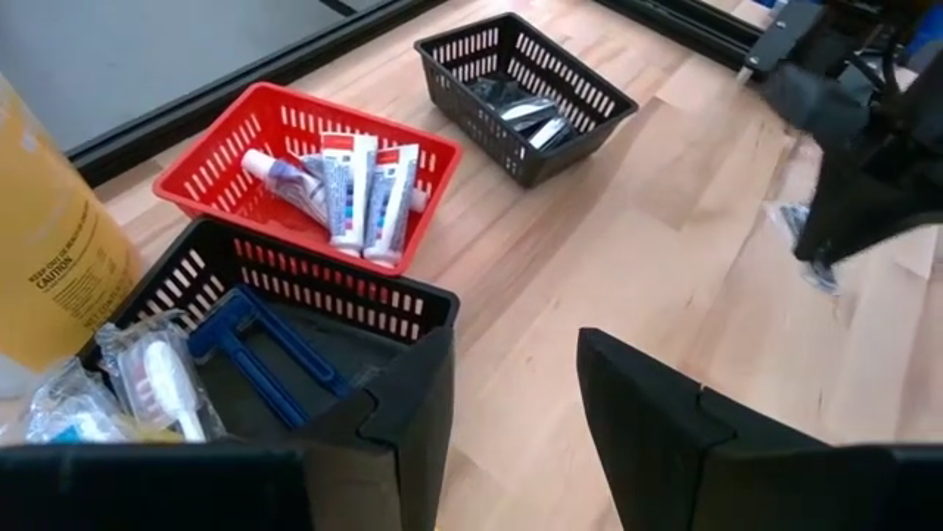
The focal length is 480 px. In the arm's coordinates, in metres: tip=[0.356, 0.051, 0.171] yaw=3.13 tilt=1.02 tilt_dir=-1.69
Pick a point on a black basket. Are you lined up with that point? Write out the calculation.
Black basket: at (317, 316)
Going straight down, the gripper lands at: (440, 512)
Error right in the picture ≈ -0.081 m
Error up in the picture ≈ 0.107 m
Picture right, in the arm's axes = (cos(yaw), sin(yaw)) = (cos(3.13), sin(3.13)) = (-1.000, 0.012)
Picture up, in the arm's axes = (-sin(yaw), cos(yaw)) = (-0.012, -1.000)
Move = error right × picture right + error up × picture up = -0.081 × (-1.000, 0.012) + 0.107 × (-0.012, -1.000) = (0.080, -0.108) m
Goal = tip + move = (0.356, 0.051) + (0.080, -0.108) = (0.436, -0.057) m
Length of the move = √(0.080² + (-0.108)²) = 0.134 m
Lined up (within 0.02 m)? 0.134 ≥ 0.02, so no
